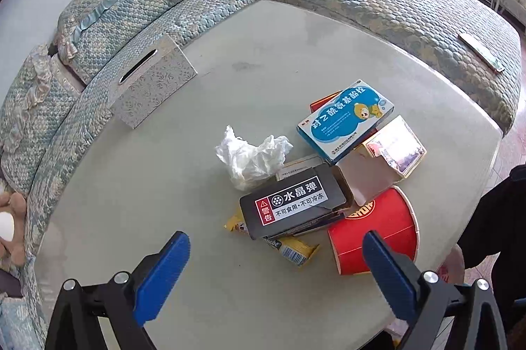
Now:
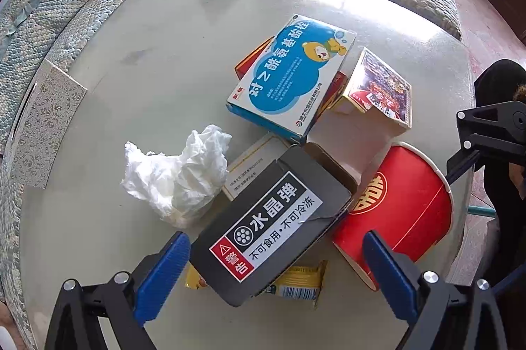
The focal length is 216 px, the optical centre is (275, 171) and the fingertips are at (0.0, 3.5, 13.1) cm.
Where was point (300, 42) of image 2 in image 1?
[354, 102]
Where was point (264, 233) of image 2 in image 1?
[289, 204]
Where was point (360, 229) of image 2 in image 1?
[346, 229]
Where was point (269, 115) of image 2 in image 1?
[319, 142]
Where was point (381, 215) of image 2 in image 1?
[362, 225]
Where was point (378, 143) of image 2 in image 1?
[382, 182]
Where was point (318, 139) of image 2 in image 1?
[342, 166]
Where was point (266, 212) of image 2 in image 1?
[295, 193]
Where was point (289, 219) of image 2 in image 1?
[305, 201]
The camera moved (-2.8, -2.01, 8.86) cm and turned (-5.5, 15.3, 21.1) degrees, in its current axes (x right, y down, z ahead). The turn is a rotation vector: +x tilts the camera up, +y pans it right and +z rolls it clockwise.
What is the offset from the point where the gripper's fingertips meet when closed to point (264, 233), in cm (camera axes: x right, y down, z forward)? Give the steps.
In image 1: (289, 204)
Lens distortion: small
With the camera's turn undone = (289, 204) rotated by (5.5, -15.3, -21.1) degrees = (239, 187)
Shift in y = 187 - 233 = -46 px
Pixels from centre = 187 - 171 = 16 px
Depth = (focal length × move down - pixels from centre × move ahead) / shift = (216 × (-2.01) - 16 × 8.86) / (-46) = (-434.16 - 141.76) / (-46) = -575.92 / (-46) = 12.5 cm
Right of the camera = (x - centre x) × depth / focal length = (264 - 275) × 12.5 / 216 = -0.6 cm
Down from the camera = (y - centre y) × depth / focal length = (233 - 171) × 12.5 / 216 = 3.6 cm
Offset = (right, down, depth) - fingertips = (-0.6, 3.6, 12.5) - (0.0, 3.5, 13.1) = (-0.6, 0.1, -0.6) cm
Between the fingers? yes
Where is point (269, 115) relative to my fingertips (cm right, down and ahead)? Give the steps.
In image 1: (319, 142)
Lens distortion: small
With the camera's turn undone = (319, 142) rotated by (5.5, -15.3, -21.1) degrees = (245, 118)
Shift in x = 245 - 269 = -24 px
Pixels from centre = 245 - 275 = -30 px
Depth = (focal length × move right - pixels from centre × move ahead) / shift = (216 × (-2.8) - (-30) × 8.86) / (-24) = (-604.8 - (-265.8)) / (-24) = -339 / (-24) = 14.1 cm
Right of the camera = (x - centre x) × depth / focal length = (269 - 275) × 14.1 / 216 = -0.4 cm
Down from the camera = (y - centre y) × depth / focal length = (115 - 171) × 14.1 / 216 = -3.7 cm
Offset = (right, down, depth) - fingertips = (-0.4, -3.7, 14.1) - (0.0, 3.5, 13.1) = (-0.4, -7.2, 1.0) cm
Between the fingers? no
